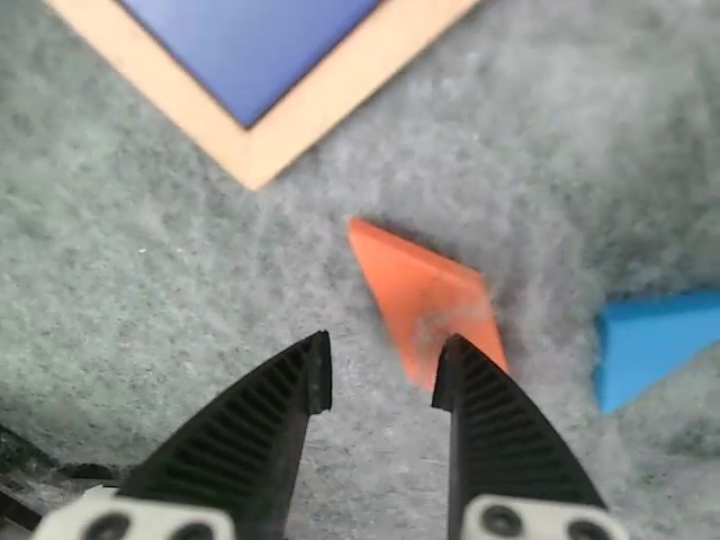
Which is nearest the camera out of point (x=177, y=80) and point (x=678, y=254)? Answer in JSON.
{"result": "point (x=177, y=80)"}
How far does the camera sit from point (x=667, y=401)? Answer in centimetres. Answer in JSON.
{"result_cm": 14.5}
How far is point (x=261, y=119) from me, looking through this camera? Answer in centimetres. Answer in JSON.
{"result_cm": 10.0}
